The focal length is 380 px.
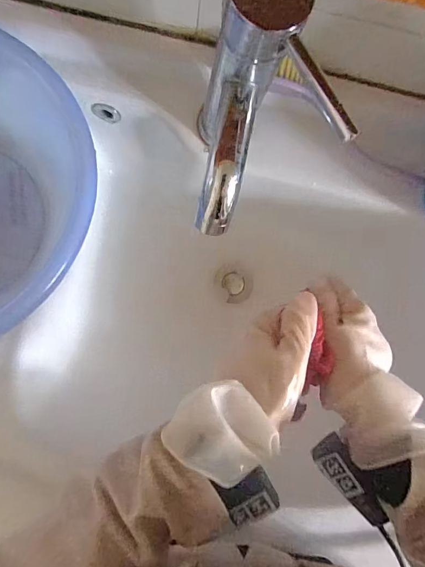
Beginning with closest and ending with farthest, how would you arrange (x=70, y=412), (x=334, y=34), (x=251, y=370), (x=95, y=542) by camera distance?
(x=95, y=542), (x=251, y=370), (x=334, y=34), (x=70, y=412)

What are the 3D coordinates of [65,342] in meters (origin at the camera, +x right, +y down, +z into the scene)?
(-0.180, 0.073, 0.464)

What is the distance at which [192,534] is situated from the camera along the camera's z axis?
25.6 cm

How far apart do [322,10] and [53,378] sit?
497 millimetres

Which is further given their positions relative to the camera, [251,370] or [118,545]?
[251,370]

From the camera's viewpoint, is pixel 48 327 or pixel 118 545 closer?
pixel 118 545

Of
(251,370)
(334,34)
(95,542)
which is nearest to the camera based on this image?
(95,542)

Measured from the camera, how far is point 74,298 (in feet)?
1.573

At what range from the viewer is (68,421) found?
0.443 meters

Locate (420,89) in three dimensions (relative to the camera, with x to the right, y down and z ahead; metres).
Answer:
(0.220, -0.205, 0.401)

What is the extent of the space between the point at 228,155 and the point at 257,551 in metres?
0.336

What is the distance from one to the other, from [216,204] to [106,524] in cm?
22.3

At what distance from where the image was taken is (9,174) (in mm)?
430

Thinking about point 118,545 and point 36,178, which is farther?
point 36,178

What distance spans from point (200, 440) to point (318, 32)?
1.375 feet

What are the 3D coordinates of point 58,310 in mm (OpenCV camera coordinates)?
(-189, 33, 464)

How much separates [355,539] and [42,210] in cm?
47.9

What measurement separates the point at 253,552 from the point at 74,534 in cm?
17.7

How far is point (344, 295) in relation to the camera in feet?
1.095

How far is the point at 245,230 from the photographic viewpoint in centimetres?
56.4

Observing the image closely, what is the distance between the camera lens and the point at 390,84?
1.340 ft

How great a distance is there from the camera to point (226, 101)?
27.2 cm

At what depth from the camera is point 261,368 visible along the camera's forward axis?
0.283m
